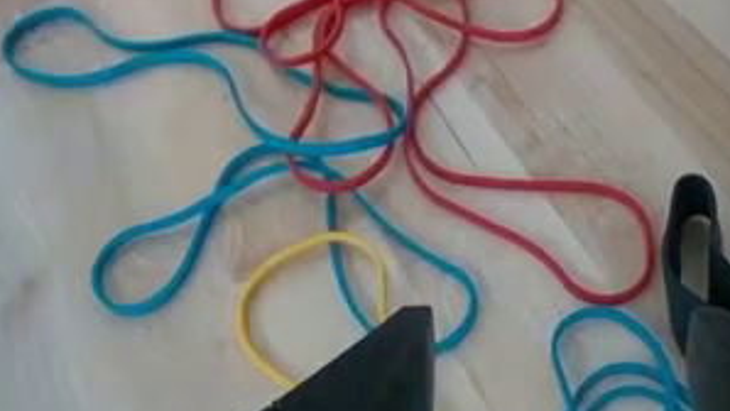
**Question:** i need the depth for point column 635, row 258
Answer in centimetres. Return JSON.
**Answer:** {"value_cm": 21.1}

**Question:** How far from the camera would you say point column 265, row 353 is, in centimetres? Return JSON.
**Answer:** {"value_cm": 22.2}

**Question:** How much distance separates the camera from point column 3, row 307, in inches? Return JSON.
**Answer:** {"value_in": 9.7}

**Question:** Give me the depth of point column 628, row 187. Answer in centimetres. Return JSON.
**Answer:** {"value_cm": 22.2}

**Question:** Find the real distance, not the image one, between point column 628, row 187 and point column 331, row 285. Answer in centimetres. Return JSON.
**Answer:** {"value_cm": 8.9}

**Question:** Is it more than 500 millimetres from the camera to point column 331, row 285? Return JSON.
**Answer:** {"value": false}

